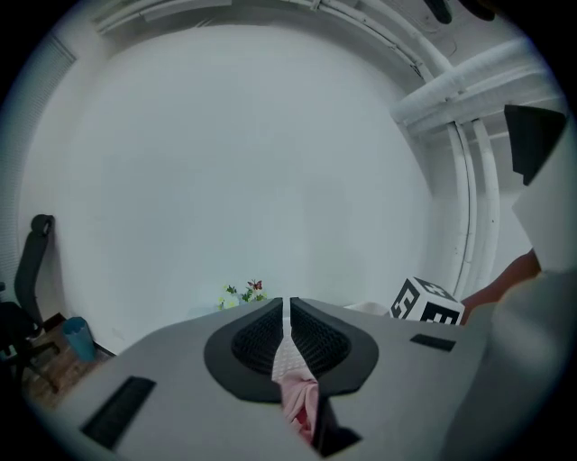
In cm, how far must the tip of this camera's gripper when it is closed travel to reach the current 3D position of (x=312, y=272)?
43.4

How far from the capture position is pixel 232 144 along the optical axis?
446 mm

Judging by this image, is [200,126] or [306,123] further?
[306,123]

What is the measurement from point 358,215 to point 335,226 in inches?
5.43

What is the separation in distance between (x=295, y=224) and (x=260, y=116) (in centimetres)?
48.0

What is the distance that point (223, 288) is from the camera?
420 millimetres

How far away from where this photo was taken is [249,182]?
463 mm

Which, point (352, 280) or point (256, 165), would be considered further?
point (352, 280)

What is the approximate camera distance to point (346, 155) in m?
0.559

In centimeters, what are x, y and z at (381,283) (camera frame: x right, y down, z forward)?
(51.9, 29.2, 64.3)

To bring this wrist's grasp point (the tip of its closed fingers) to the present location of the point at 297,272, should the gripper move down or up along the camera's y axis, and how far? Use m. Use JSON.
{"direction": "down", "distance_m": 0.104}

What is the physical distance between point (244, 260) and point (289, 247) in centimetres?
16.8

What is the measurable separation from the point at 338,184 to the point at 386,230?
1.253 feet

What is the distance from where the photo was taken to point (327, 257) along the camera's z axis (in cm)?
54.2

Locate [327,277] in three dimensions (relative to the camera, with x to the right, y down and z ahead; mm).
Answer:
(165, 198, 542)

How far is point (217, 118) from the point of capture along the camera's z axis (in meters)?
0.426

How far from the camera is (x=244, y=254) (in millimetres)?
450

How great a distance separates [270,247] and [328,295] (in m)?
0.332

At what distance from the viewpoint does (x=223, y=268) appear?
1.405ft

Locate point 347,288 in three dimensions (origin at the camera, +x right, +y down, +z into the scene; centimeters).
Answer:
(27.2, 26.6, 56.9)

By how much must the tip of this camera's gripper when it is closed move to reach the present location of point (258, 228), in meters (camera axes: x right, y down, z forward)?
(-0.114, -0.063, 0.359)

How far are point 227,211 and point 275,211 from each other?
168mm

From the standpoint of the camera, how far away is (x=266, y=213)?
1.565 ft

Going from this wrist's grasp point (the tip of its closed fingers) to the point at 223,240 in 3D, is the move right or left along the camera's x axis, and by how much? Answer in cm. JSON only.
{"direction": "left", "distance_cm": 22.8}
